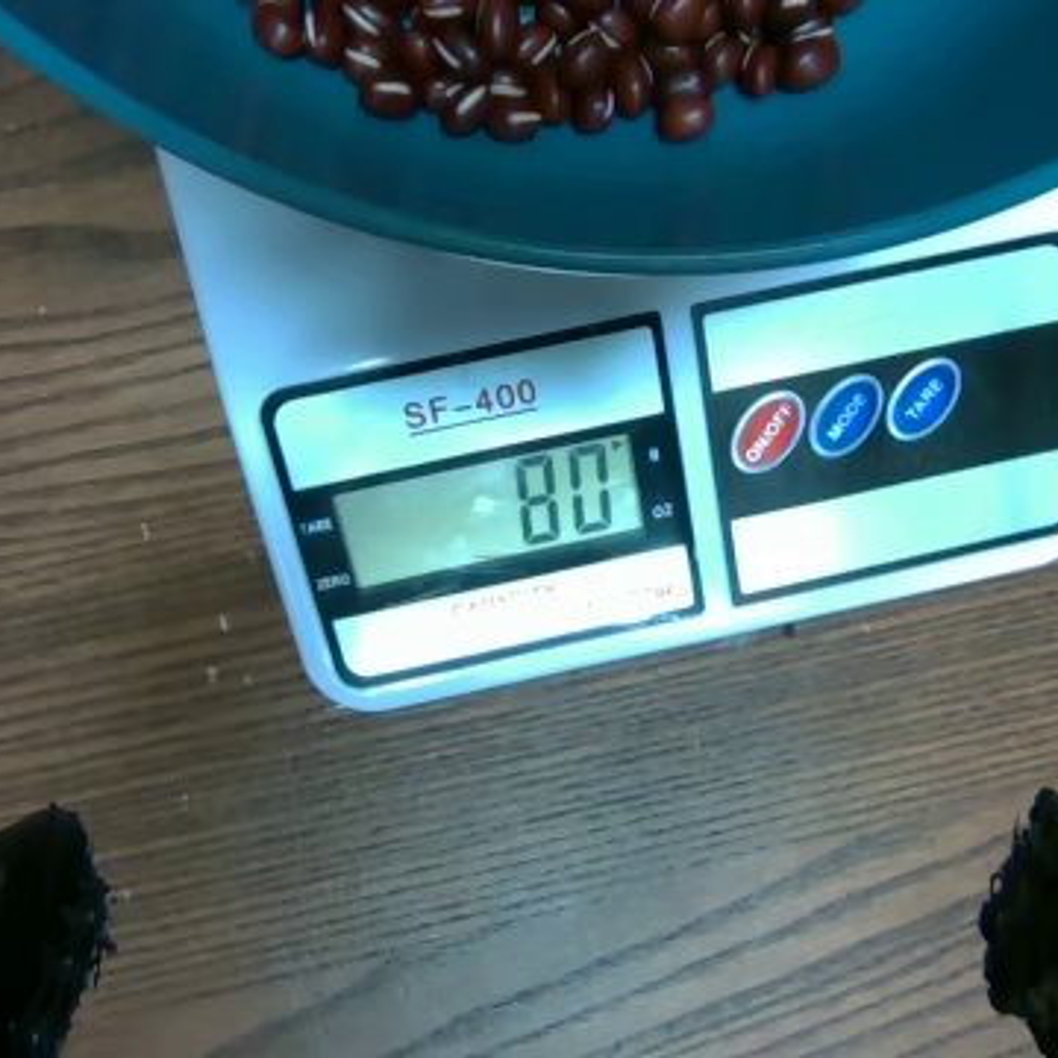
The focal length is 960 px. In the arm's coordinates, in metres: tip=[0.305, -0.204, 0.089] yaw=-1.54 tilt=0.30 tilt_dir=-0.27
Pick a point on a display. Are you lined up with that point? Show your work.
Display: pixel (495, 506)
Going straight down, the gripper lands at: (523, 637)
Gap right in the image ≈ -0.005 m
Gap up in the image ≈ 0.025 m
Image right, in the arm's axes = (cos(yaw), sin(yaw)) = (cos(-1.54), sin(-1.54)) = (0.031, -1.000)
Image up, in the arm's axes = (-sin(yaw), cos(yaw)) = (1.000, 0.031)
Move = gap right × image right + gap up × image up = -0.005 × (0.031, -1.000) + 0.025 × (1.000, 0.031) = (0.025, 0.006) m
Goal = tip + move = (0.305, -0.204) + (0.025, 0.006) = (0.330, -0.198) m
Length of the move = √(0.025² + 0.006²) = 0.026 m
Lined up (within 0.02 m)? 0.026 ≥ 0.02, so no
